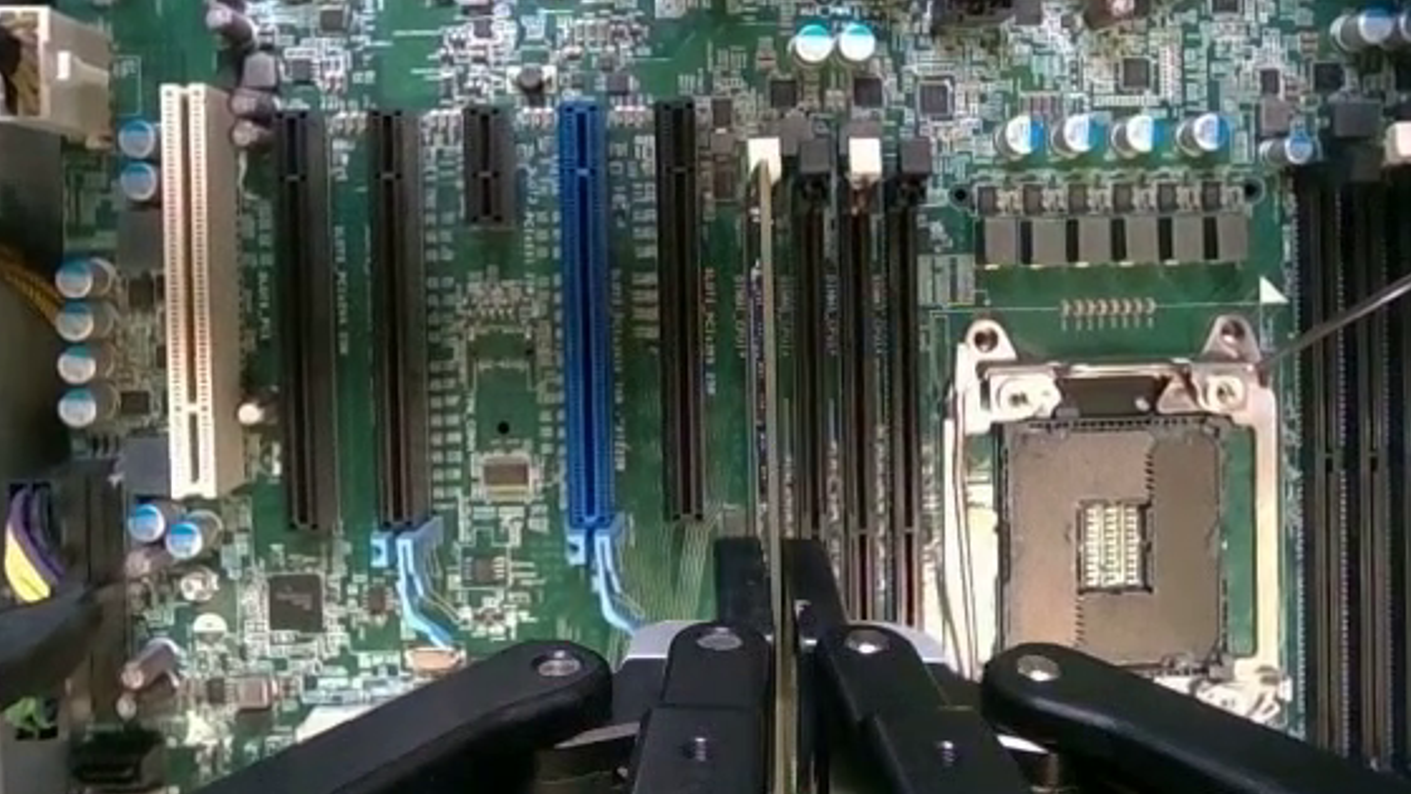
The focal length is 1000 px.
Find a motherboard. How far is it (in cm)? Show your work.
Pixel: (553, 253)
Endpoints: (67, 326), (1320, 261)
Apparent size = sqrt((1320 - 67)^2 + (326 - 261)^2) = 1255 px
Physical size ≈ 27.4 cm
Distance = focal length * physical size / apparent size = 1000 * 27.4 / 1255 = 21.8 cm
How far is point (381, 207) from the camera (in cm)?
21.0
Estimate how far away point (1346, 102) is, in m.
0.219
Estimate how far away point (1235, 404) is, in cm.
21.8
